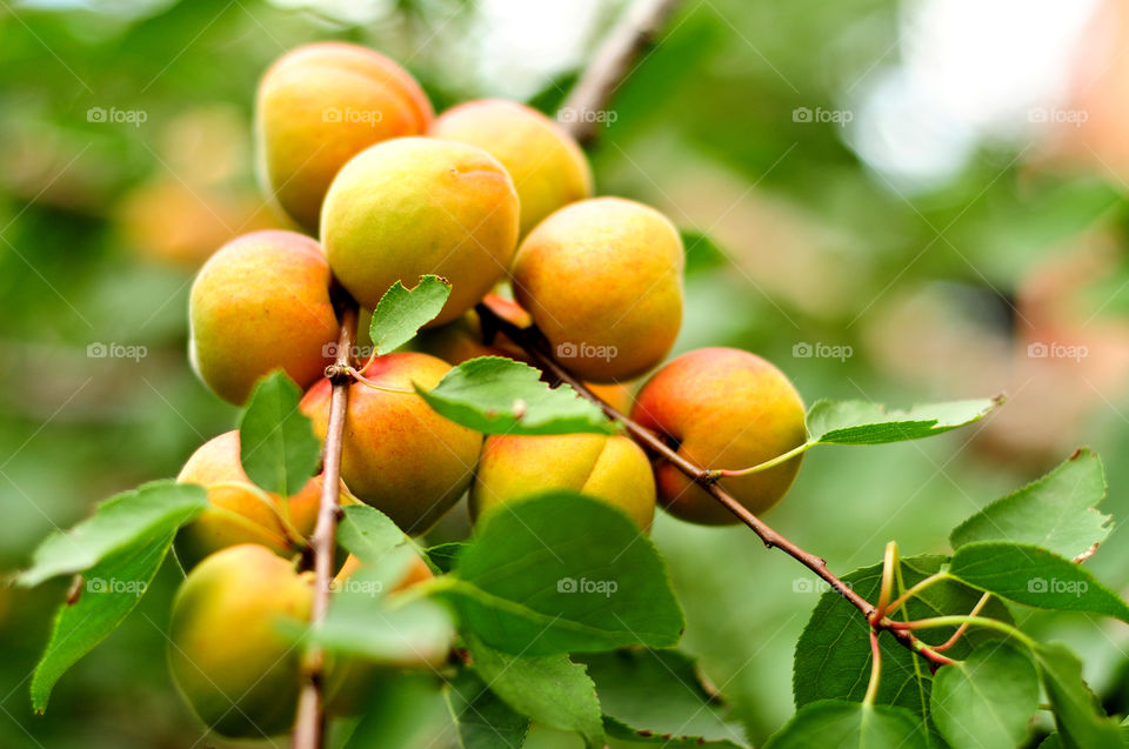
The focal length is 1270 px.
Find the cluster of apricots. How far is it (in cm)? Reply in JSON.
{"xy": [396, 442], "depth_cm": 27.8}
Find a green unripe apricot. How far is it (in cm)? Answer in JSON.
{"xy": [420, 220], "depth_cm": 28.9}
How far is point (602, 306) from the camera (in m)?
0.307
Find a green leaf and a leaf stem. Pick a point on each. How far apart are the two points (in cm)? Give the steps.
Green leaf: pixel (563, 580), depth ≈ 24.4 cm
Leaf stem: pixel (970, 622), depth ≈ 26.2 cm
Difference across the image ≈ 8.5 cm
Depth difference = 26.2 − 24.4 = 1.8 cm
Total distance = √(difference across the image² + depth difference²) = √(8.5² + 1.8²) = 8.7 cm
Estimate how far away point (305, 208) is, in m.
0.346
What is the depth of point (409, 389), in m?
0.279
